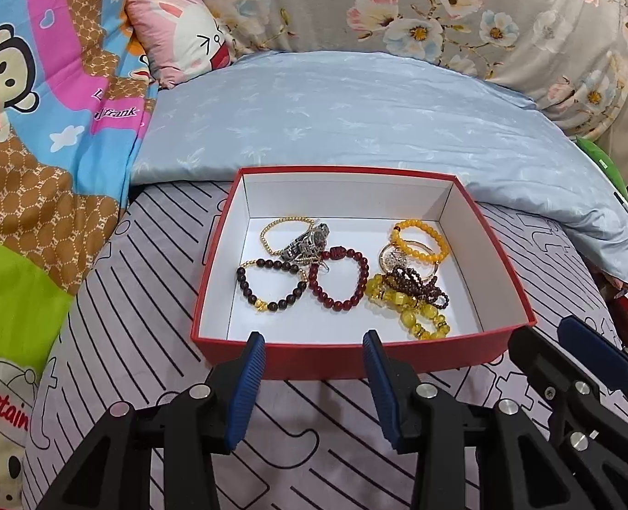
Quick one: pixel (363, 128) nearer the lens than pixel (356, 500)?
nope
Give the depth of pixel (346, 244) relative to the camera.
28.1 centimetres
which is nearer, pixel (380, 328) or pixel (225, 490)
pixel (225, 490)
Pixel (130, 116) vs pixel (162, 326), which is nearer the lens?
pixel (162, 326)
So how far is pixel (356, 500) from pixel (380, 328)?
13.6 centimetres
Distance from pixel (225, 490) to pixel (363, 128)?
46.5 centimetres
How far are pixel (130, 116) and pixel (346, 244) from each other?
43.6 centimetres
